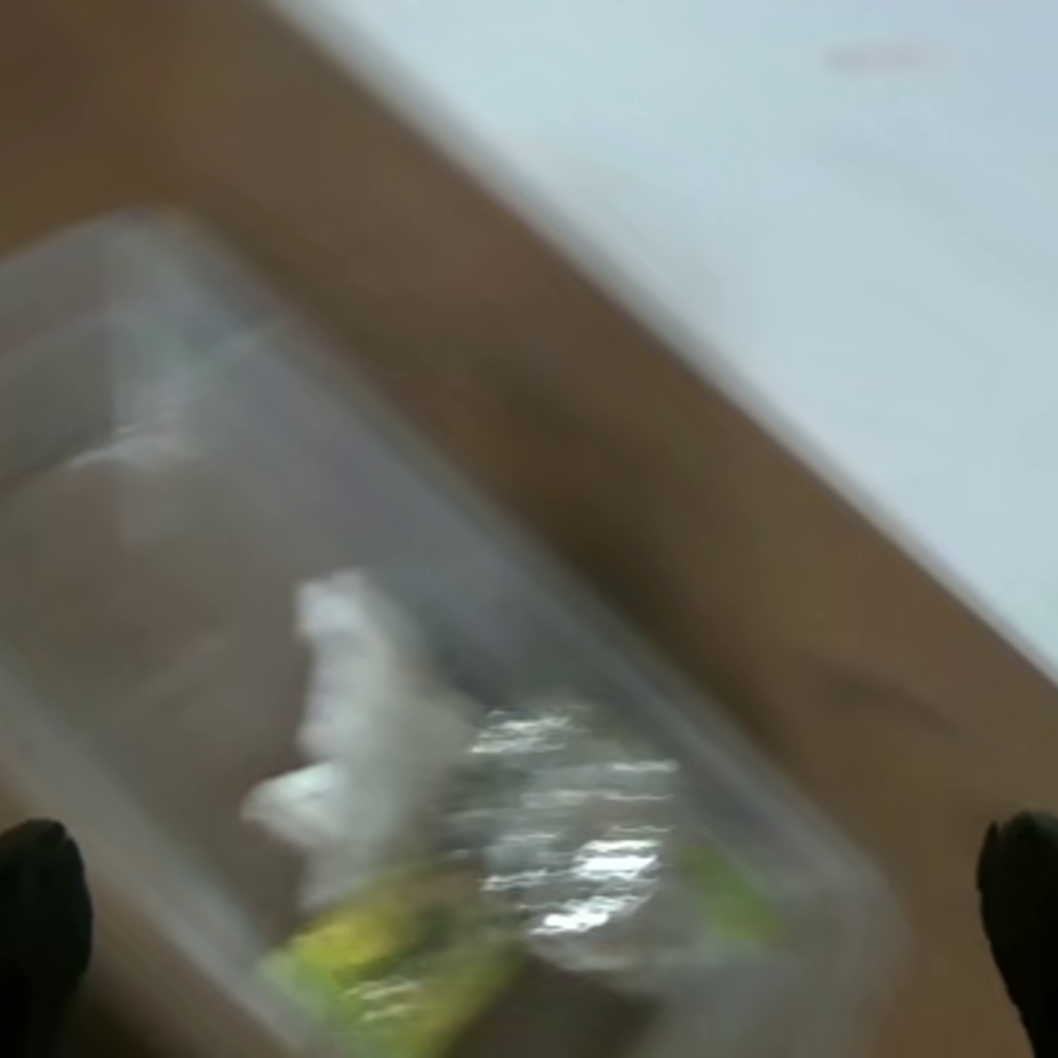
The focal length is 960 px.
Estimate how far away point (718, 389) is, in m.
0.495
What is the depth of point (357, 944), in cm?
30.5
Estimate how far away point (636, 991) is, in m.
0.341
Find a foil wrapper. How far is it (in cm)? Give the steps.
Position in the image: (562, 812)
Edge pixels: (465, 768), (692, 914)
Size in the image = √((692 - 465)² + (914 - 768)²) = 270 px
Actual size ≈ 8.7 cm
Depth = focal length × actual size / size in the image = 960 × 8.7 / 270 = 30.9 cm
